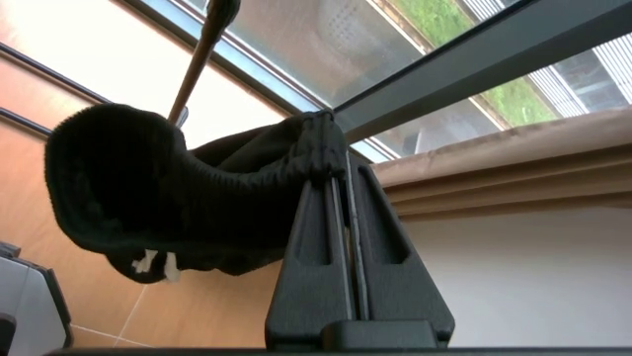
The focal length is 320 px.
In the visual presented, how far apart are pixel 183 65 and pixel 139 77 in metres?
0.148

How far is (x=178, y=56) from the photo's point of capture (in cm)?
108.9

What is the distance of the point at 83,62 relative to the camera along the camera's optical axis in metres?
0.944

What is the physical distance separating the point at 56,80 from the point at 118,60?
6.85 inches

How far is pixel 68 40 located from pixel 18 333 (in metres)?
0.800

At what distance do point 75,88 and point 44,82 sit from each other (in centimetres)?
7.0

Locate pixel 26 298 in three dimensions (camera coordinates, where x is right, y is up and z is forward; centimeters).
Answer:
(-51.4, -21.8, 57.6)

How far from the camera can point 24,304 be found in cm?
57.2

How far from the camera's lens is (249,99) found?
1199 mm

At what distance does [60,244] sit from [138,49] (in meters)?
0.629

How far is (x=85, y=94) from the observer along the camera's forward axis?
36.78 inches

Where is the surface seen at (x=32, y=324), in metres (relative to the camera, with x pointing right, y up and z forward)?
(-0.501, -0.265, 0.573)

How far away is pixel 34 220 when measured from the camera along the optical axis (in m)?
0.790

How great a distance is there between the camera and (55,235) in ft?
2.620

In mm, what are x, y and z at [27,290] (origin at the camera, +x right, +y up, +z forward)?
(-514, -204, 578)

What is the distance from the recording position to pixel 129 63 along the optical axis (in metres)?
1.009

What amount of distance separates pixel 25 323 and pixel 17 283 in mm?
73

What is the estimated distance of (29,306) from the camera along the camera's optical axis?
57.5 cm
